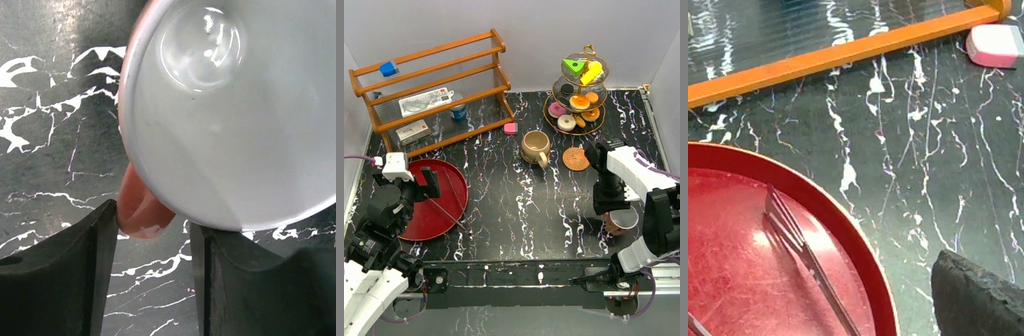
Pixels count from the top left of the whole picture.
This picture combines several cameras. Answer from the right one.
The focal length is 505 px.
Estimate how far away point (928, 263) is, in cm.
40.3
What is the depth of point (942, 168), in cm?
44.7
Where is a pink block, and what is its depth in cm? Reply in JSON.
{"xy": [997, 45], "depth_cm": 49.8}
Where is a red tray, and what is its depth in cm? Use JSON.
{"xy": [688, 207], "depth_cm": 40.1}
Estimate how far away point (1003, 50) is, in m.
0.496
